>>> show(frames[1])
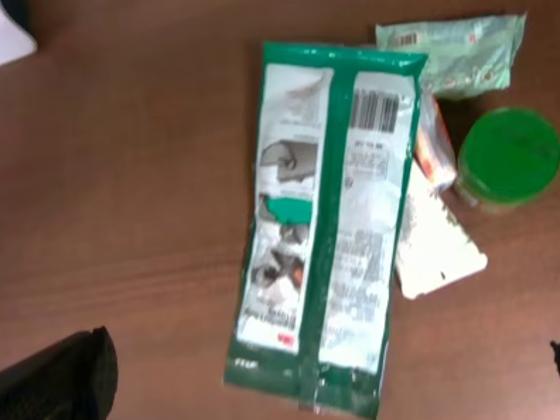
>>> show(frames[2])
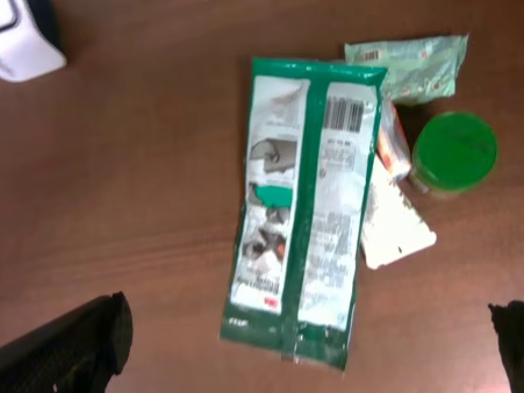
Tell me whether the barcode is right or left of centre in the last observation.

Right

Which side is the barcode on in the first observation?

Right

